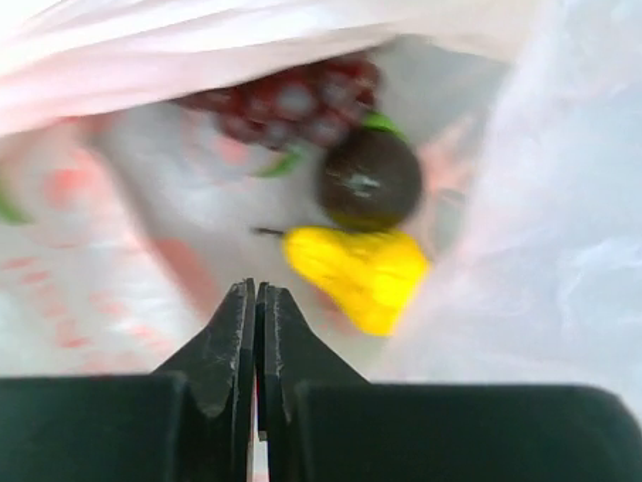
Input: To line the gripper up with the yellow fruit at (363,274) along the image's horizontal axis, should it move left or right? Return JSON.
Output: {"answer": "right"}
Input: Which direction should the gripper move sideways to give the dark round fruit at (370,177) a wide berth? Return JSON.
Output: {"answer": "left"}
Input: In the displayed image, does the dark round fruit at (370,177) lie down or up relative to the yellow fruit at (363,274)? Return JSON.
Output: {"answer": "up"}
